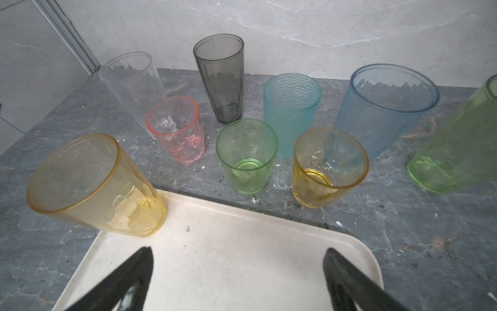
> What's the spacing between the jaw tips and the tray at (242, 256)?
0.162 meters.
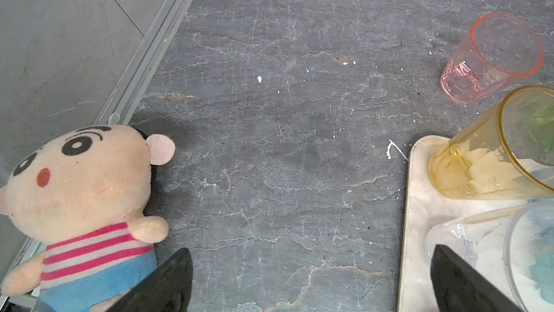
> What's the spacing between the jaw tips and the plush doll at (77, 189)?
0.232 meters.
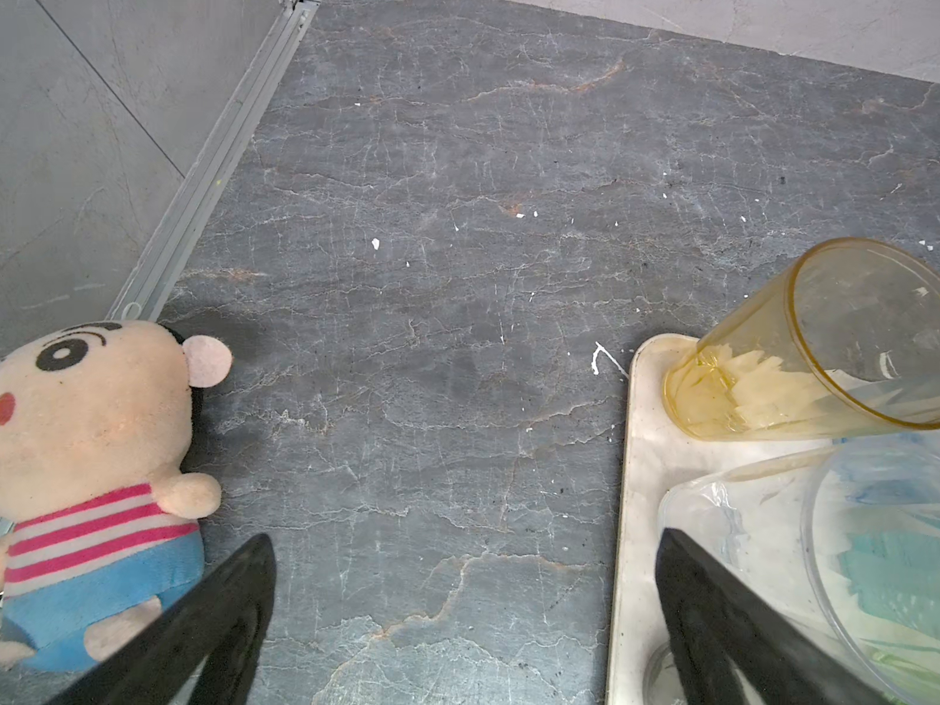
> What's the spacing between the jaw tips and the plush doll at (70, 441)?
0.225 meters.
